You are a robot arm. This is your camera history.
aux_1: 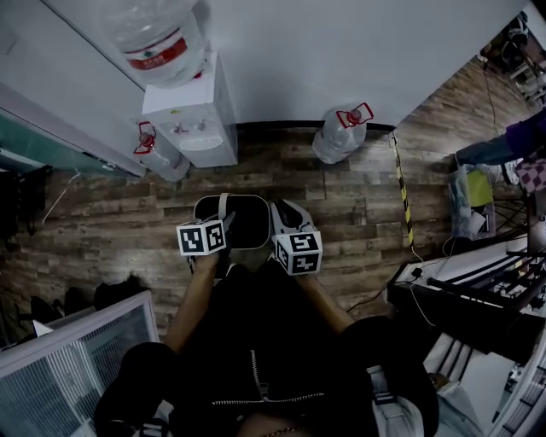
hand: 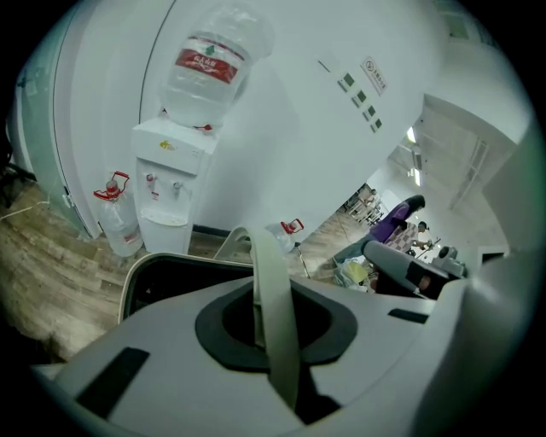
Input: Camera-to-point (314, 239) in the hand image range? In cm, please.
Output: Maybe 189.7 cm.
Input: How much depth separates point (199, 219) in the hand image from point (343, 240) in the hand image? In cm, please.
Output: Estimated 152.4 cm.
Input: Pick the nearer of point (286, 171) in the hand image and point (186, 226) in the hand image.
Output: The closer one is point (186, 226) in the hand image.
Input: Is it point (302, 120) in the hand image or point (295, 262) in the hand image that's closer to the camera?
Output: Point (302, 120) in the hand image, I think.
